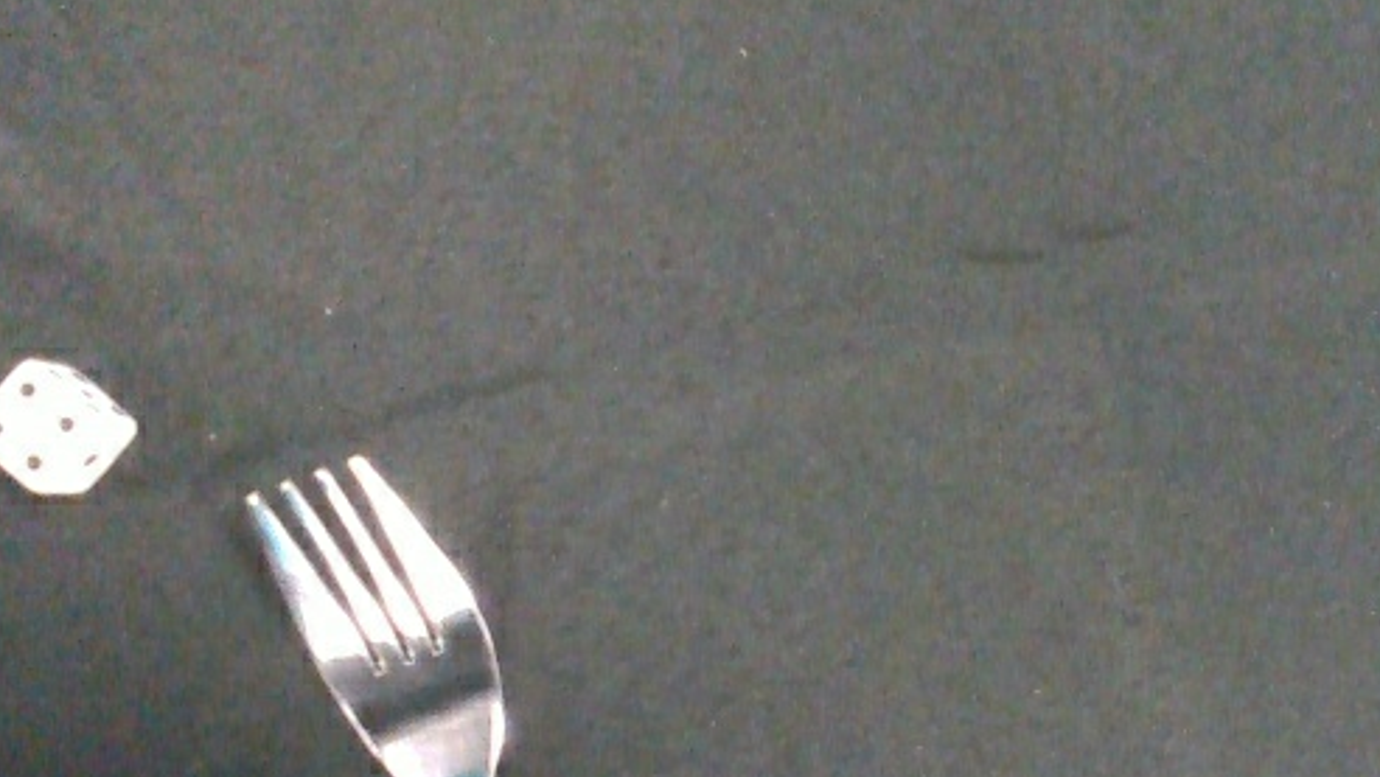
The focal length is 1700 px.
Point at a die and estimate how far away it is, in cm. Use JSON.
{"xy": [51, 427], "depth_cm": 29.3}
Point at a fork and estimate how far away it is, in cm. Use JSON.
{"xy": [413, 699], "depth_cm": 29.0}
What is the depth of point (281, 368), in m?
0.291
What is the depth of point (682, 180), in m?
0.289
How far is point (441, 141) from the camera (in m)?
0.290
